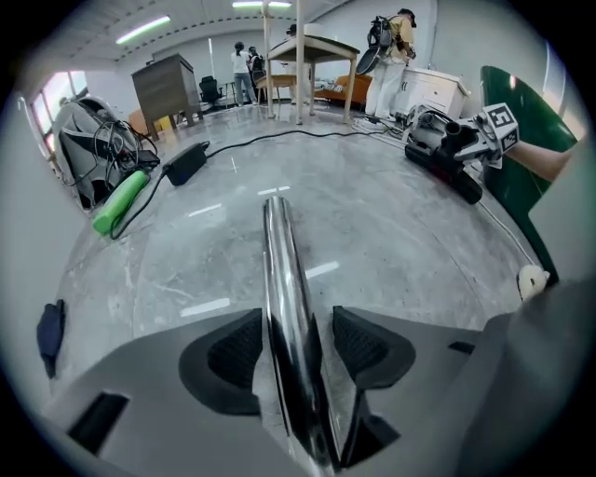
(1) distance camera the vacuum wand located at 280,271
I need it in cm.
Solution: The camera is 9.4 cm from the vacuum wand located at 280,271.
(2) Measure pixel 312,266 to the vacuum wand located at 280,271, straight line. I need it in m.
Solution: It comes to 0.051 m.
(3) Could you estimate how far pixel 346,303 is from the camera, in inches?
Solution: That's 4.6 in.
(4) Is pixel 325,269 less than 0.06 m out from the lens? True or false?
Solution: False
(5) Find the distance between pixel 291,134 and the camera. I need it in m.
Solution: I'd say 0.423 m.
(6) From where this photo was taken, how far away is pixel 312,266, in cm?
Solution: Its depth is about 13.9 cm.
